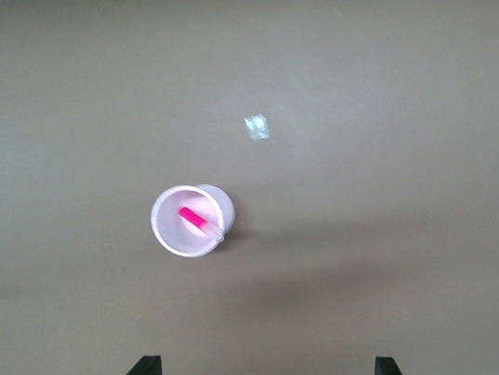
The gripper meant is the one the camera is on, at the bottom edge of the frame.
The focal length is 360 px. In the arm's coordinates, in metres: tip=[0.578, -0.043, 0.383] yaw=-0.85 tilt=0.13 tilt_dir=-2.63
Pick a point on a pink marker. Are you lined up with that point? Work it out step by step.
Pink marker: pixel (214, 233)
Where the gripper would land: (292, 215)
Gap right in the picture ≈ -0.104 m
Gap up in the picture ≈ -0.012 m
Picture right, in the arm's axes = (cos(yaw), sin(yaw)) = (cos(-0.85), sin(-0.85)) = (0.660, -0.751)
Picture up, in the arm's axes = (-sin(yaw), cos(yaw)) = (0.751, 0.660)
Move = gap right · picture right + gap up · picture up = -0.104 · (0.660, -0.751) + (-0.012) · (0.751, 0.660) = (-0.078, 0.070) m
Target = tip + move = (0.578, -0.043) + (-0.078, 0.070) = (0.500, 0.027) m
Distance to move = √((-0.078)² + 0.070²) = 0.105 m
Lined up (within 0.02 m)? 0.105 ≥ 0.02, so no
